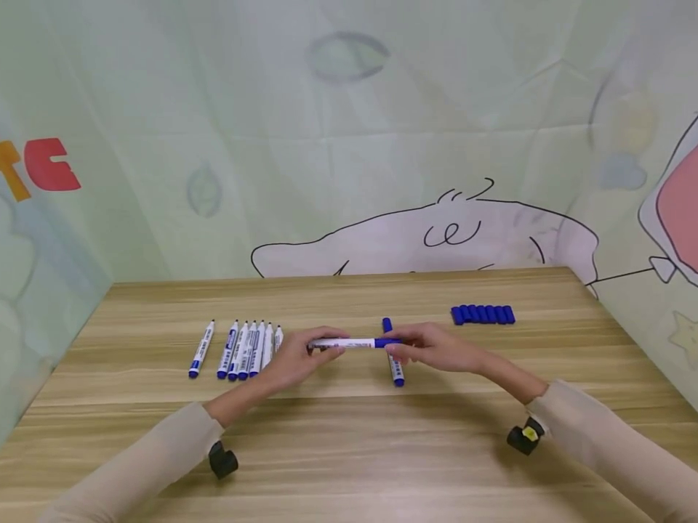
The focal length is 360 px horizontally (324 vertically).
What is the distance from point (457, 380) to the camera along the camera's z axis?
574 millimetres

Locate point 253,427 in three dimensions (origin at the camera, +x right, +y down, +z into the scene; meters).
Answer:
(-0.137, 0.263, 0.498)

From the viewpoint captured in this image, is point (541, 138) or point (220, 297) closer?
point (541, 138)

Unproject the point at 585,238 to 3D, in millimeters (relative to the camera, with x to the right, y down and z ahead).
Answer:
(451, -50, 725)

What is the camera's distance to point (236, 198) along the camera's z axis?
0.629m

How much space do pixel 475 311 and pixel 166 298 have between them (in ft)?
1.975

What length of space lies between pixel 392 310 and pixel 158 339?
435 millimetres

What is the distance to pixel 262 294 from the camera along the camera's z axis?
2.337ft

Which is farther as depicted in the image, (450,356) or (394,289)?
(394,289)

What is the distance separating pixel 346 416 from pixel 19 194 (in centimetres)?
62.8

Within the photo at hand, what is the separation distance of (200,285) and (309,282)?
22.9cm

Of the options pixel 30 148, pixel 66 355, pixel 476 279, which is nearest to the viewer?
pixel 30 148

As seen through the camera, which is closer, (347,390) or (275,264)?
(347,390)

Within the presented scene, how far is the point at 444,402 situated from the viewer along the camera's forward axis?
544mm

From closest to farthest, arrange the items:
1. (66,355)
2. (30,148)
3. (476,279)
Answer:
(30,148) < (66,355) < (476,279)

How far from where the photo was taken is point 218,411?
40.9cm

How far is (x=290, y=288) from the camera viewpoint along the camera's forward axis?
728 millimetres

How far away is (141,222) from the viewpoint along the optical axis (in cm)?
65.0

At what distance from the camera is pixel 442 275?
0.780 m

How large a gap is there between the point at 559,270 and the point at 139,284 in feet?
2.918

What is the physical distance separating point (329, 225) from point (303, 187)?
0.100m

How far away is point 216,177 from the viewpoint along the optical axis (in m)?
0.595

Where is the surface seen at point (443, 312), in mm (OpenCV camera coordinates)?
(177, 106, 688)
